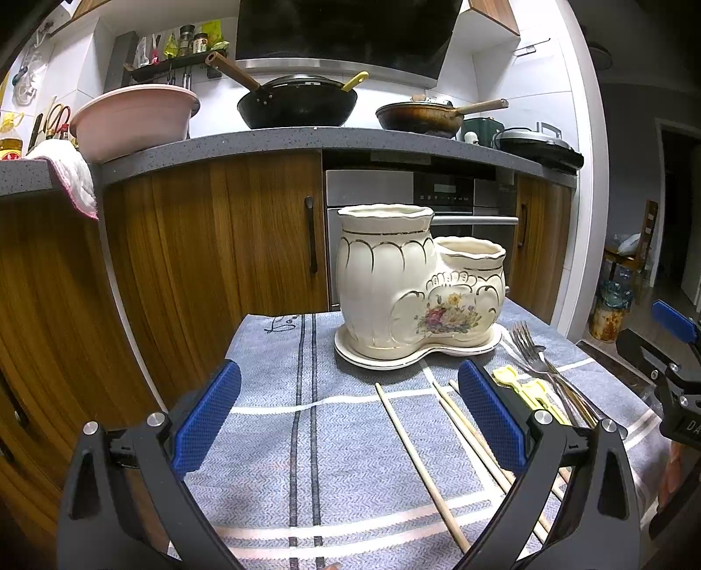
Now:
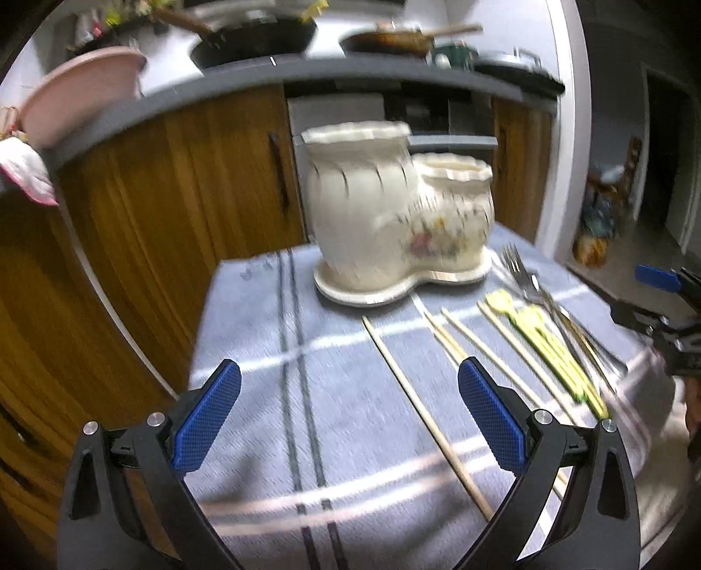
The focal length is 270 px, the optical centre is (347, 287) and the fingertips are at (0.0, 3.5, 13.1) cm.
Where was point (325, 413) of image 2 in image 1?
[329, 461]
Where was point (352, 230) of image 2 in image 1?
[373, 301]
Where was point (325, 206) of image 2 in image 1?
[352, 277]
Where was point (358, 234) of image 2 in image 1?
[379, 306]
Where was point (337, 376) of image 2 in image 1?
[345, 431]
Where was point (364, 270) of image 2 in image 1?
[381, 338]
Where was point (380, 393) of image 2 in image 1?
[383, 449]
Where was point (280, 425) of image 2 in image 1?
[285, 466]
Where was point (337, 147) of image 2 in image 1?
[367, 223]
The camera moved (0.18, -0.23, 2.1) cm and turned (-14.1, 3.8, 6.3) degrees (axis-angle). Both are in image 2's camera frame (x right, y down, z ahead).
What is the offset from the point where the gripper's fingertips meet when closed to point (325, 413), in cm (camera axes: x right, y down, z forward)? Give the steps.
Same point in image 1: (329, 461)
Lens distortion: too large to triangulate
Depth: about 16.7 cm
Right of the camera: about -1.4 cm
Down from the camera: about 8.5 cm
Offset = (right, down, depth) - fingertips = (-1.4, 8.5, 16.7) - (0.0, 3.5, 13.1) = (-1.4, 5.0, 3.6) cm
Is that point where the fingertips would close? no
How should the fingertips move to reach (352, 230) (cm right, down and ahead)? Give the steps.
Same point in image 1: (373, 301)
Lens distortion: small
Without the rotation = (373, 301) rotated by (14.1, -3.8, -6.3) degrees = (353, 232)
Shift in y = 232 - 230 = 2 px, too small to triangulate
Depth: about 19.2 cm
Right of the camera = (x - centre x) * depth / focal length = (352 - 347) * 19.2 / 270 = 0.4 cm
Down from the camera = (y - centre y) * depth / focal length = (230 - 287) * 19.2 / 270 = -4.1 cm
Offset = (right, down, depth) - fingertips = (0.4, -4.1, 19.2) - (0.0, 3.5, 13.1) = (0.4, -7.6, 6.1) cm
Is that point where the fingertips would close? no
